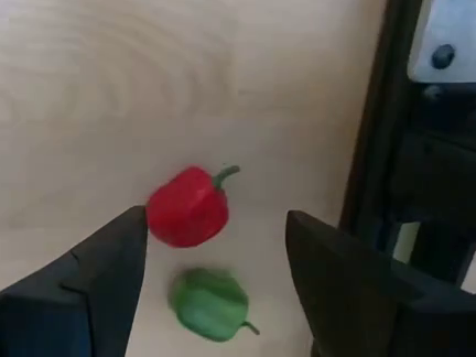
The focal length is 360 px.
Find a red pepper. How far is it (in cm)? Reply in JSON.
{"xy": [186, 207], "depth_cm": 14.1}
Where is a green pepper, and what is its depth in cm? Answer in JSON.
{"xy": [208, 295], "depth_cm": 16.1}
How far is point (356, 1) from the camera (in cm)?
14.0
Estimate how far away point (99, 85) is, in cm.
13.3
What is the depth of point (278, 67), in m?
0.144
